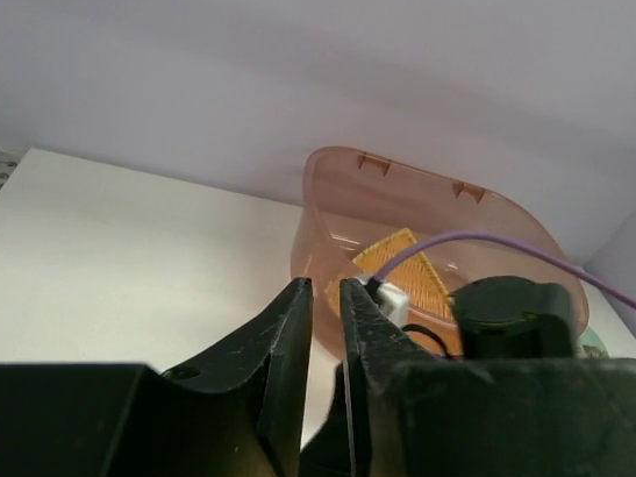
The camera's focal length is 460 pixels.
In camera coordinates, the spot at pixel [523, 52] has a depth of 66.5 centimeters.
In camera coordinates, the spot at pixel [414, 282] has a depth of 67.0 centimeters.
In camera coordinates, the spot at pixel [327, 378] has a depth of 54.6 centimeters.
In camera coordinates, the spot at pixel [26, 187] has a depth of 61.3 centimeters.
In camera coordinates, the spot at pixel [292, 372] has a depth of 10.1 centimeters.
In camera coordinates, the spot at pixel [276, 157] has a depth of 73.7 centimeters.
